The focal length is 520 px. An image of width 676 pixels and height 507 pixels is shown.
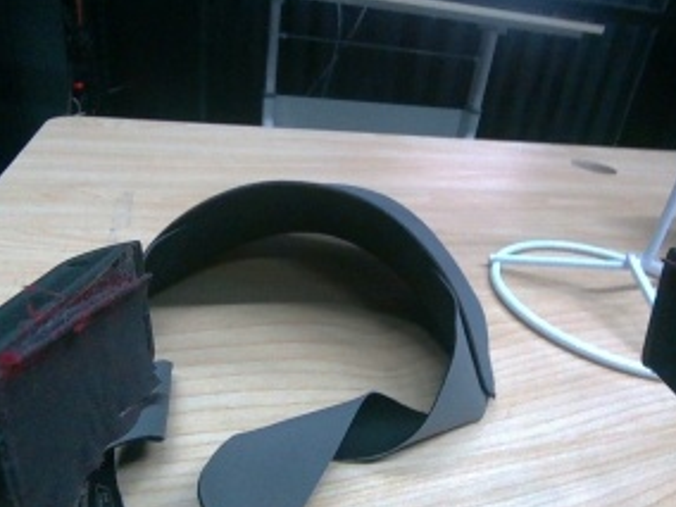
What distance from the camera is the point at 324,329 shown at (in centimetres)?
23.8

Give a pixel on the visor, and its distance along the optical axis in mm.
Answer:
(432, 274), 193 mm

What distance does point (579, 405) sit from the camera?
0.690 feet

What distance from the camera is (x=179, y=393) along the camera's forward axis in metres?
0.192

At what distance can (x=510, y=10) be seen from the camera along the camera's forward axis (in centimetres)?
125.9

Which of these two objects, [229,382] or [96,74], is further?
[96,74]

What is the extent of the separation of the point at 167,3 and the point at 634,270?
5.400 ft

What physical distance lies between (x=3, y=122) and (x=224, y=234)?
4.545ft

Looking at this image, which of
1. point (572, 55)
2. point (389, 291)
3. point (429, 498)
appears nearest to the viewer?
point (429, 498)

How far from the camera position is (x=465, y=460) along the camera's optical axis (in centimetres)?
17.9

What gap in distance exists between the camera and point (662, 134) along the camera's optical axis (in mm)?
1456

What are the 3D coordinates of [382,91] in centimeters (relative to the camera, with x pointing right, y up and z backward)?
(18.0, 65.8, -209.1)

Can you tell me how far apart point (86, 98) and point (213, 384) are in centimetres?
188.3

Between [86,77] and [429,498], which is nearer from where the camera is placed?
[429,498]

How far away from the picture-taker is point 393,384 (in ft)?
0.692

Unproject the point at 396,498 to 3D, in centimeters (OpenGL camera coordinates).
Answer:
(1.8, -7.7, -16.2)

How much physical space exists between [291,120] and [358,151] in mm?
1360

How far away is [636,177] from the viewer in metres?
0.549
